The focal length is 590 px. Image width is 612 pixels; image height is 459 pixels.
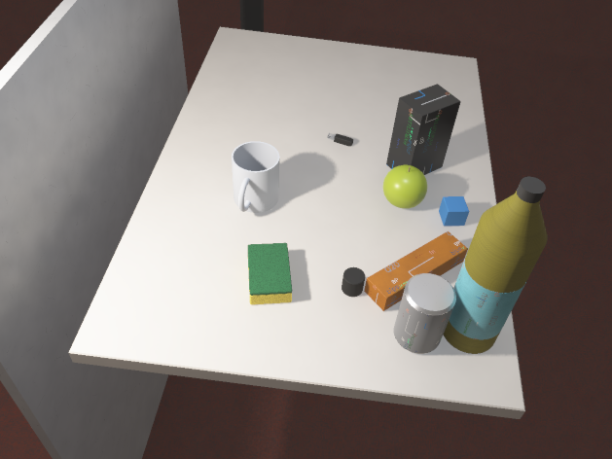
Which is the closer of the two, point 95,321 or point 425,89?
point 95,321

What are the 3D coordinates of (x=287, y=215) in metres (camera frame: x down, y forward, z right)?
(-0.026, 1.074, -0.033)

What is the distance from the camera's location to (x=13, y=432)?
1742 millimetres

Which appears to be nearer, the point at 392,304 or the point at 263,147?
the point at 392,304

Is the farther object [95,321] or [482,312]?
[95,321]

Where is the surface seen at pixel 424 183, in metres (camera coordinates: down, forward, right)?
(-0.084, 1.061, 0.215)

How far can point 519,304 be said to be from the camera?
2134 millimetres

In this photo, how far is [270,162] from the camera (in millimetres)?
1080

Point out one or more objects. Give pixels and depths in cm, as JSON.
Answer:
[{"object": "box", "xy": [417, 262], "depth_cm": 96.6}, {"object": "can", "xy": [424, 312], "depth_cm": 81.1}, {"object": "bottle", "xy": [497, 267], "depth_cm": 74.9}, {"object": "cylinder", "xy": [353, 281], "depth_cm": 93.3}]

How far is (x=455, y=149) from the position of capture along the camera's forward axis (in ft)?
4.036

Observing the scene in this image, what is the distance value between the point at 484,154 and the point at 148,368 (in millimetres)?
785

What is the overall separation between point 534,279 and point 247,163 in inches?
60.08

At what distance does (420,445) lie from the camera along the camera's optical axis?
5.774 ft

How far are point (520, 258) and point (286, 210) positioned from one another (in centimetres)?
47.2

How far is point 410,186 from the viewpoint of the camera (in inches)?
41.20

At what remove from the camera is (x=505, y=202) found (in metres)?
0.727

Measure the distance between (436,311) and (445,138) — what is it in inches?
17.05

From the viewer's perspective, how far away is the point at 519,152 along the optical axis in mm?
2742
